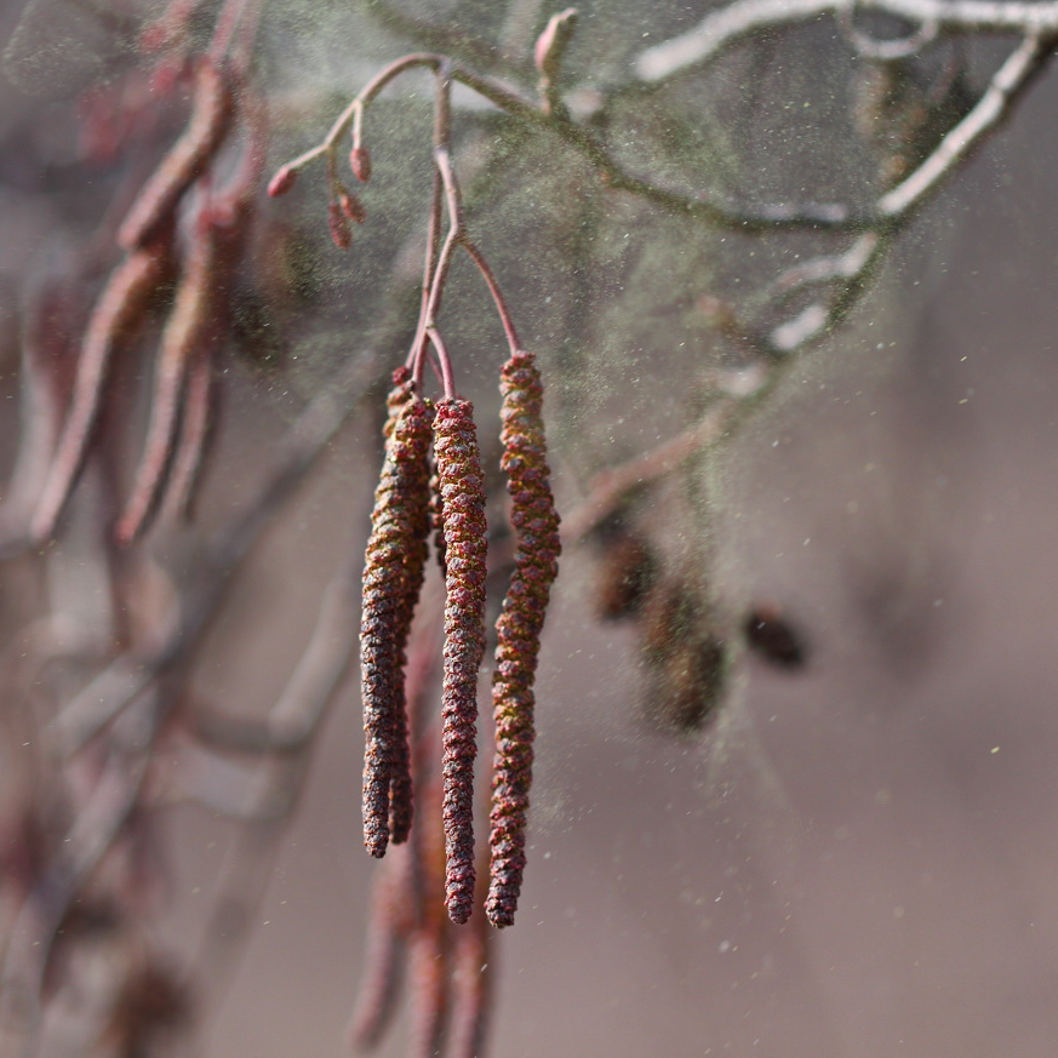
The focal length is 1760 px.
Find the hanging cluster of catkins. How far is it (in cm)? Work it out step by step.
Pixel: (461, 638)
Edge pixels: (456, 922), (461, 398)
Apparent size = √((461 - 456)² + (922 - 398)²) = 524 px
True size ≈ 6.4 cm
Distance = focal length · true size / apparent size = 1760 · 6.4 / 524 = 21.5 cm
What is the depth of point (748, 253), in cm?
27.8
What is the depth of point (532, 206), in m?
0.276
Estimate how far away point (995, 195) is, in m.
0.279
